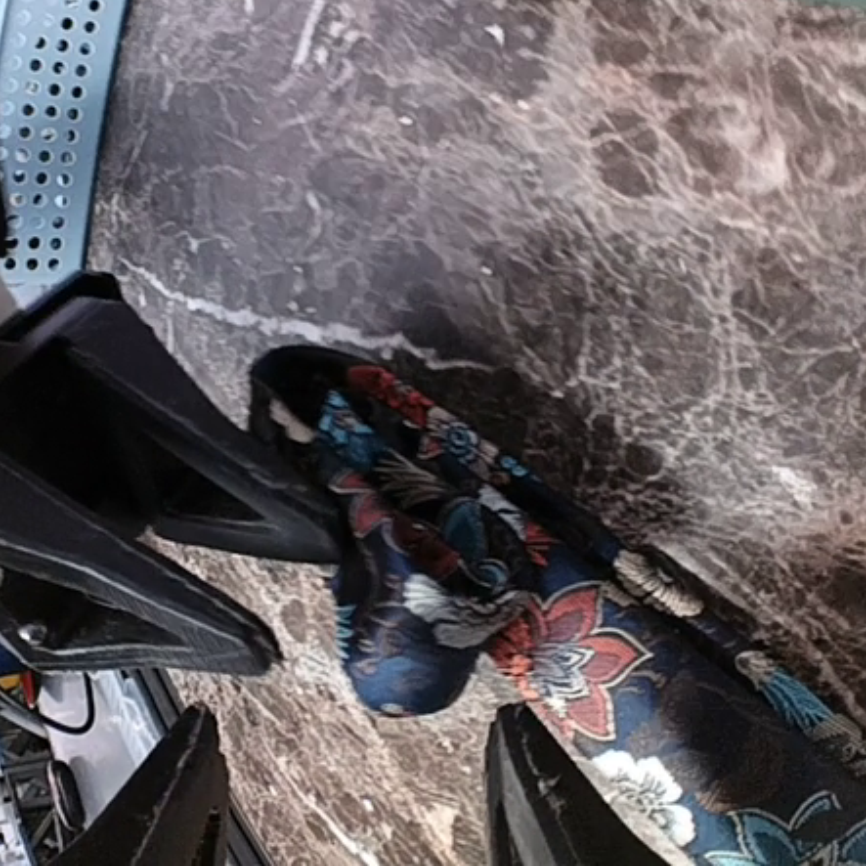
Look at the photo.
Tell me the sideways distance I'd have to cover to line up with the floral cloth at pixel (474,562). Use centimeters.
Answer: Right: 2.2 centimetres
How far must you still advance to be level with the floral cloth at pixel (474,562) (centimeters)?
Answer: 3.3 centimetres
